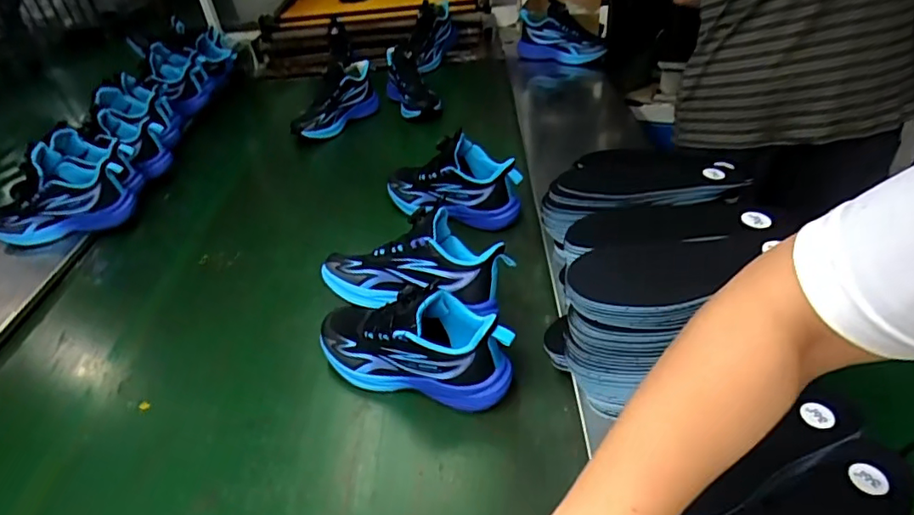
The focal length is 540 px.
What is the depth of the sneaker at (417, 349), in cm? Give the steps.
Edge pixels: (320, 328), (513, 369)
Physical size across the line of sight ≈ 23.4 cm
Size in the image = √((513 - 320)² + (369 - 328)²) = 197 px
Depth = focal length × physical size / size in the image = 540 × 23.4 / 197 = 64.1 cm
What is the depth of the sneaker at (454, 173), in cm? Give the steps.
Edge pixels: (388, 180), (523, 179)
Physical size across the line of sight ≈ 22.0 cm
Size in the image = √((523 - 388)² + (180 - 179)²) = 135 px
Depth = focal length × physical size / size in the image = 540 × 22.0 / 135 = 88.0 cm
